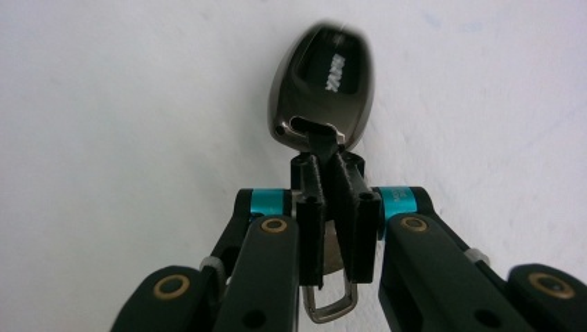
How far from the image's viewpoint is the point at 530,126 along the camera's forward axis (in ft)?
0.525

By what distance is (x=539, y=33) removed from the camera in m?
0.167

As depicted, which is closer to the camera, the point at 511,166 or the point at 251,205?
the point at 251,205

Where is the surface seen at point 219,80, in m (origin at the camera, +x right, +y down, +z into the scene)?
(-0.035, -0.040, 0.144)

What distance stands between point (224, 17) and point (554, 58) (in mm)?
180

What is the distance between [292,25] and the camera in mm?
151

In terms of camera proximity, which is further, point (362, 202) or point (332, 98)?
point (332, 98)

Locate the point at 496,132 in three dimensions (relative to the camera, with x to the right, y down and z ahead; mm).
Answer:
(107, -18, 157)

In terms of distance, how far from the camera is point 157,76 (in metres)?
0.140

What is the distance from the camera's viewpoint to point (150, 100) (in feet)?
0.455

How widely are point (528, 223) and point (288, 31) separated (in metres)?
0.157

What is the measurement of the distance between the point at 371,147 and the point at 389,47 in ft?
0.177

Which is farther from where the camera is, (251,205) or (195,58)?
(195,58)

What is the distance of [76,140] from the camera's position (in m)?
0.133

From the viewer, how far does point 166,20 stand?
0.144 meters

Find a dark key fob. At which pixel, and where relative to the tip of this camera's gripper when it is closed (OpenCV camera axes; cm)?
(324, 90), offset (0.2, -3.3, -0.7)

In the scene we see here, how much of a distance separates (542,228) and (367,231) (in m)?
0.132

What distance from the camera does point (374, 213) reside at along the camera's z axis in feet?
0.260
